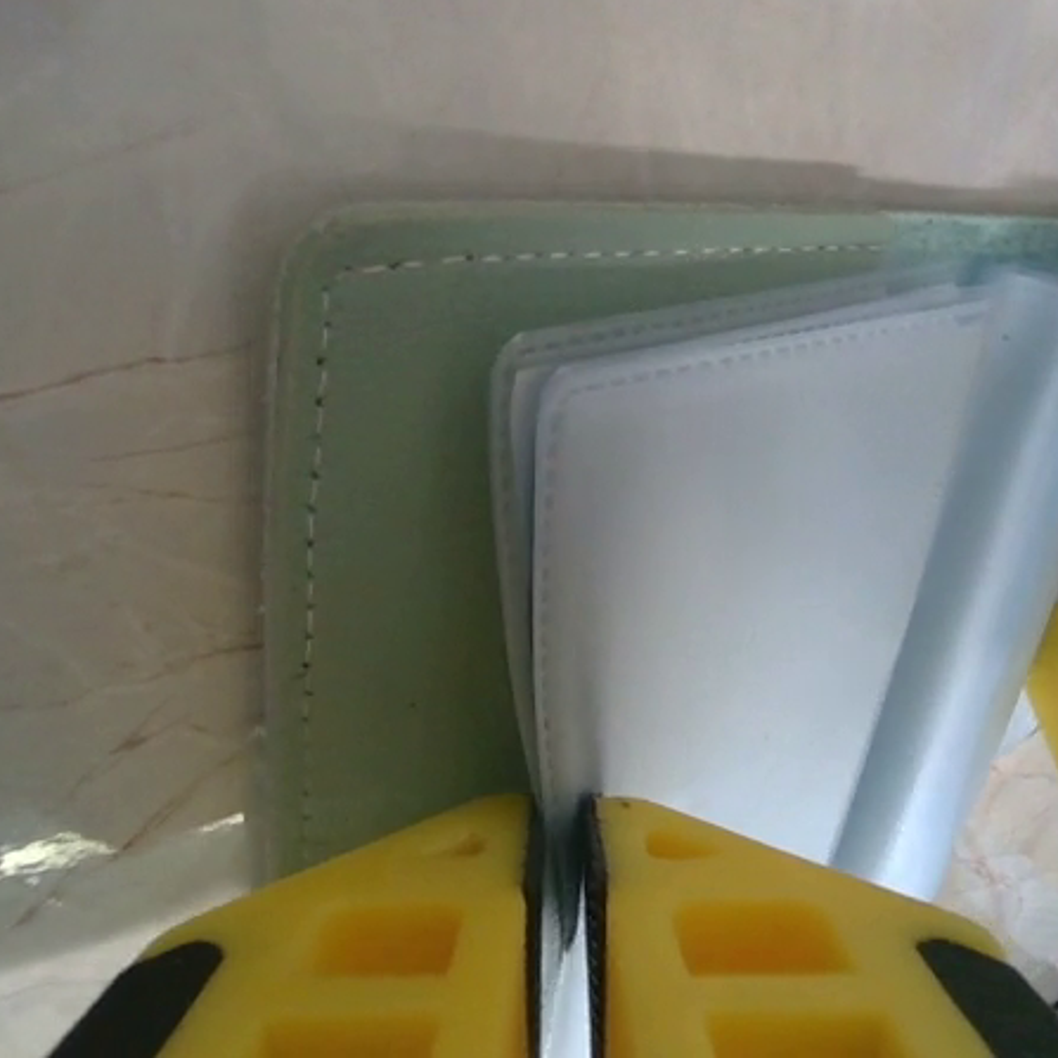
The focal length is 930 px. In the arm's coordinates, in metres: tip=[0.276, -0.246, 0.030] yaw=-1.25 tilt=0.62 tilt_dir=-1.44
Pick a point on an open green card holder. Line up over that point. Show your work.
Open green card holder: pixel (398, 540)
Spot straight below the gripper: (516, 783)
Gap right in the picture ~ -0.010 m
Gap up in the picture ~ 0.035 m
Picture right, in the arm's axes = (cos(yaw), sin(yaw)) = (cos(-1.25), sin(-1.25)) = (0.315, -0.949)
Picture up, in the arm's axes = (-sin(yaw), cos(yaw)) = (0.949, 0.315)
Move = gap right * picture right + gap up * picture up = -0.010 * (0.315, -0.949) + 0.035 * (0.949, 0.315) = (0.030, 0.021) m
Target = tip + move = (0.276, -0.246) + (0.030, 0.021) = (0.306, -0.225) m
Length of the move = sqrt(0.030**2 + 0.021**2) = 0.037 m
Lined up before moving (within 0.02 m)? 0.037 >= 0.02, so no
